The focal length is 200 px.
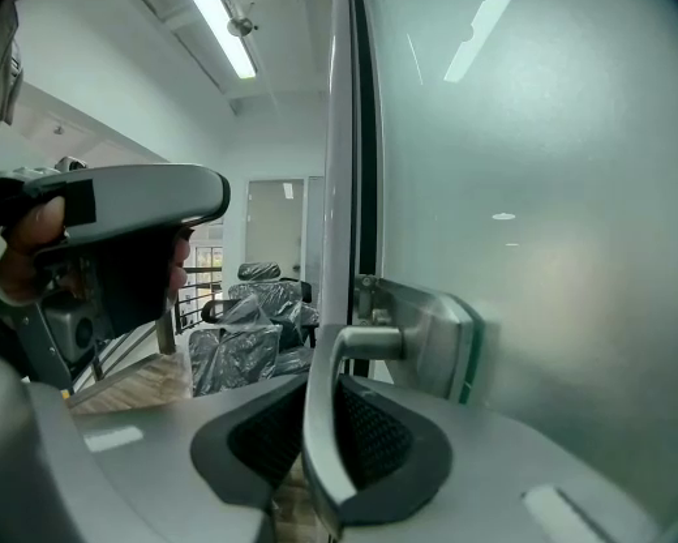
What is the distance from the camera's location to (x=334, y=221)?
23.6 cm

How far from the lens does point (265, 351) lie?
1.011 m

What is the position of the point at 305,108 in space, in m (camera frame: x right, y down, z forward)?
(-0.553, -2.852, 2.867)

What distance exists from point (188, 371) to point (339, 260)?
51.13 inches

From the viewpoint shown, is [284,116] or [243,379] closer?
[243,379]

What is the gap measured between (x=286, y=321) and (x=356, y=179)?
1.365 metres

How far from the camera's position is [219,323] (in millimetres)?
1077

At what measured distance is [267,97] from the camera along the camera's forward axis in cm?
260.2

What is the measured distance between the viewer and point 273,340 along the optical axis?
1052 millimetres

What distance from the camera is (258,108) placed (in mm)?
2799

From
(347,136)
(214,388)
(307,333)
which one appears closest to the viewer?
(347,136)

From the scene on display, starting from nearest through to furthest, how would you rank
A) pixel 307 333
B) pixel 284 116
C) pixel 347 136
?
pixel 347 136
pixel 307 333
pixel 284 116

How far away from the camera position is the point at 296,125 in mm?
2902

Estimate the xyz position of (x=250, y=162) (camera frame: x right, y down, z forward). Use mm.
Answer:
(-1474, -1861, 2927)

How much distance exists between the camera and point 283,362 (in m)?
1.045

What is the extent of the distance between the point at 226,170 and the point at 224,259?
1.552 m

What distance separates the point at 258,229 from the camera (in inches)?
122.40

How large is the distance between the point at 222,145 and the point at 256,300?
3.338 meters

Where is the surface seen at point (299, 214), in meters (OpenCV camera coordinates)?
(-0.644, -0.930, 3.109)

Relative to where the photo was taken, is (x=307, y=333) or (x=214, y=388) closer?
(x=214, y=388)

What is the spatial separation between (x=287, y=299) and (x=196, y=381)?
0.892m

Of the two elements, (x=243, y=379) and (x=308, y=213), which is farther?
(x=308, y=213)

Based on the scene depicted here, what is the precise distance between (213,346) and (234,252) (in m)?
2.426
